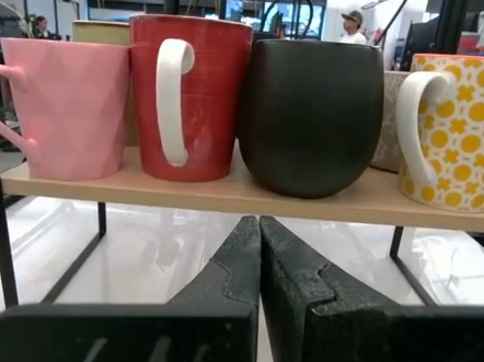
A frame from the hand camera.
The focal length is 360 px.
Question: How far should the hand move laterally to line up with the yellow-dotted mug at pixel x=470, y=97, in inches?
Answer: right: 5.9

Question: So if I just push forward from here, do I pass within 1 inch of the red mug at pixel x=191, y=50? True or false?
Answer: false

Question: How far should the hand move laterally to line up with the smooth pink ceramic mug at pixel x=66, y=74, in inches?
Answer: left: 4.8

Question: Please estimate the fingertips' distance from the black mug at pixel x=312, y=96. In inches, please.
Answer: 5.8

Question: How far forward along the approach axis does the yellow-dotted mug at pixel x=470, y=97 sit relative to the gripper's fingertips, in inches?
Answer: 5.5

Question: What's the distance to the red mug at pixel x=191, y=50 from the camera position, in inches?
Answer: 9.5

Question: How far does the TCP still need to travel forward to reach the level of the smooth pink ceramic mug at pixel x=66, y=74, in inches?
Answer: 6.2

